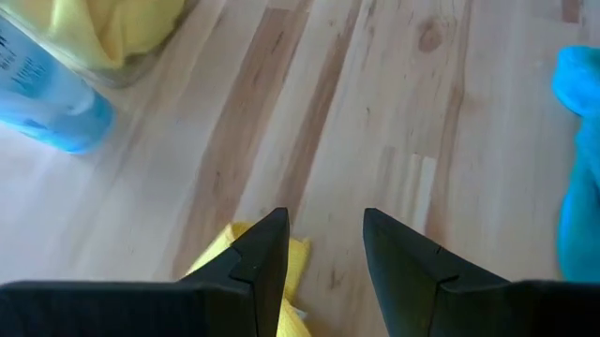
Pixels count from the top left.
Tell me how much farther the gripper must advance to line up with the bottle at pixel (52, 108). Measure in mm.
118 mm
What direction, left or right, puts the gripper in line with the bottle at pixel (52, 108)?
Left
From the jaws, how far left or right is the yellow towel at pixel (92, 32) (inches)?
Left 6.8 in
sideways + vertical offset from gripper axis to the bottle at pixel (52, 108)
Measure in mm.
Left 187 mm and up 25 mm
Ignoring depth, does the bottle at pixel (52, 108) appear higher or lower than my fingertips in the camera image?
Higher
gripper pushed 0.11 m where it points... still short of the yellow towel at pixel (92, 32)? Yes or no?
Yes
